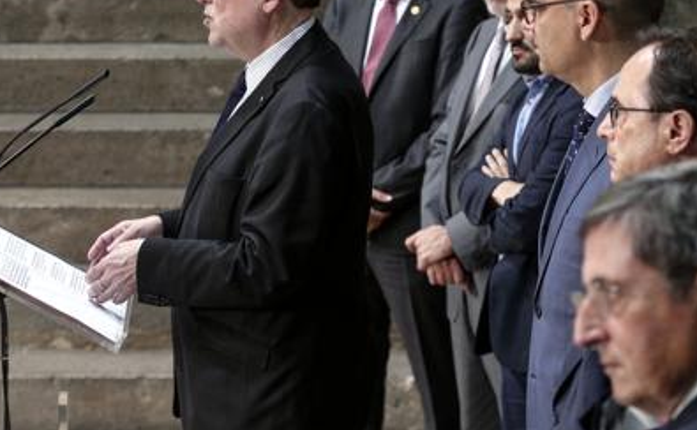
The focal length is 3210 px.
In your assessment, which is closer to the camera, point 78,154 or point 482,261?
point 482,261

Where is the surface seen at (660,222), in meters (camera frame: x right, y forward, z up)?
(0.36, 3.66, -0.01)

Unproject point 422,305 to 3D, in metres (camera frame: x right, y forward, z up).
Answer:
(0.21, 9.25, -0.26)

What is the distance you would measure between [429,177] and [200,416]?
7.03ft

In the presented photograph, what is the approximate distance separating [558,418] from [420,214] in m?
3.48

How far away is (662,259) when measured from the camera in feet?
11.9

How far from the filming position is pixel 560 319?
5935 mm

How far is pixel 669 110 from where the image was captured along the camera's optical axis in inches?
209

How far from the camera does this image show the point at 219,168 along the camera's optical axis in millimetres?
6809

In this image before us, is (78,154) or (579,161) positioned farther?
(78,154)

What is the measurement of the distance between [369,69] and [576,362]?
13.0 feet

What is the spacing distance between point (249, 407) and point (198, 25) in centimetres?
591

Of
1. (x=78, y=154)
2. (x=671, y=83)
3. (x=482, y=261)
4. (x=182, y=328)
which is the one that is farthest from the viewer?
(x=78, y=154)

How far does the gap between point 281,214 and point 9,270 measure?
69 cm

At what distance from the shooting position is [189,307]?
6.84 m

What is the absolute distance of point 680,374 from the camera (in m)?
3.70

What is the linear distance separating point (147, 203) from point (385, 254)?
7.40 ft

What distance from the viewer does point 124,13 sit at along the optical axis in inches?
498

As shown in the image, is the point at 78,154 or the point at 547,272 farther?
the point at 78,154

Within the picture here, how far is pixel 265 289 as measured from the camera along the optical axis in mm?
6645

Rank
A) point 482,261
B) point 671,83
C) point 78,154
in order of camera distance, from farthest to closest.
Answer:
1. point 78,154
2. point 482,261
3. point 671,83

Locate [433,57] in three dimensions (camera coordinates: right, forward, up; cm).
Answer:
(25, 935, 46)

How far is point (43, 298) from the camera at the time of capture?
22.5 feet
